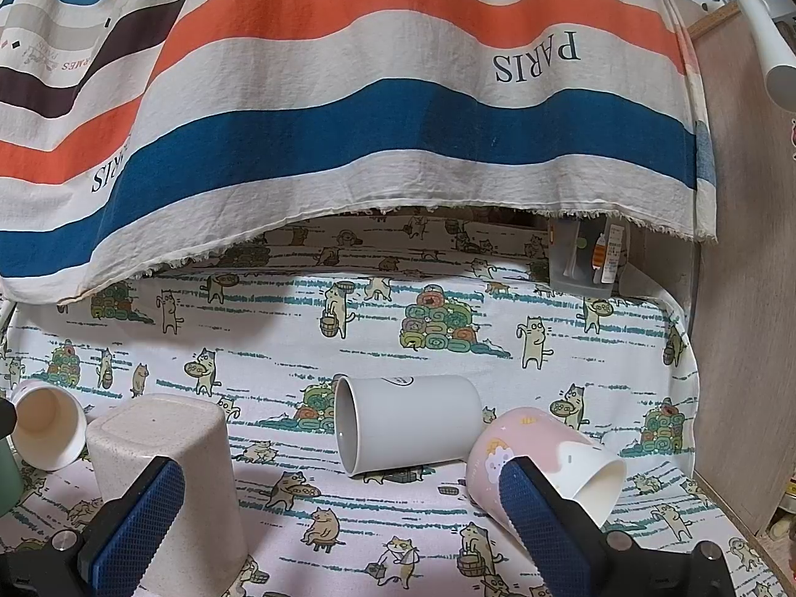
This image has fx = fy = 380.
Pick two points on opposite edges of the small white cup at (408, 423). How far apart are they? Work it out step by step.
Physical size ≈ 7.1 cm
Opposite edges: (408, 377), (409, 465)
Size in pixels = √((409 − 408)² + (465 − 377)²) = 88 px
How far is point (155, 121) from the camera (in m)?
0.256
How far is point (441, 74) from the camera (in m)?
0.253
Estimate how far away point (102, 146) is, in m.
0.350
